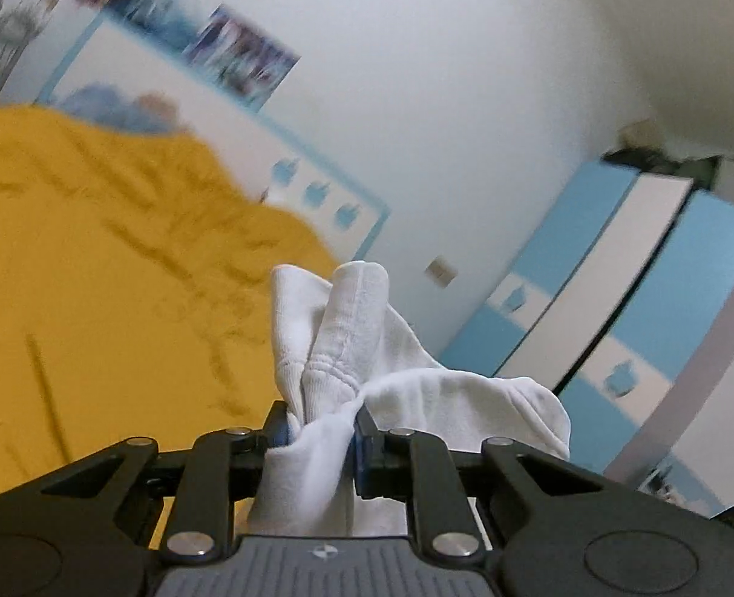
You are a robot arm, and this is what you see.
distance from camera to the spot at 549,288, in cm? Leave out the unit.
217.2
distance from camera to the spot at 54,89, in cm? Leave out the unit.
134.4
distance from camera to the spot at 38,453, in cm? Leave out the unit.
29.0
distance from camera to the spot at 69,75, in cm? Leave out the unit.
135.5
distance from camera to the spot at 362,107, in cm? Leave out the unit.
189.5
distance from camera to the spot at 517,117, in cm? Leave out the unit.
214.5
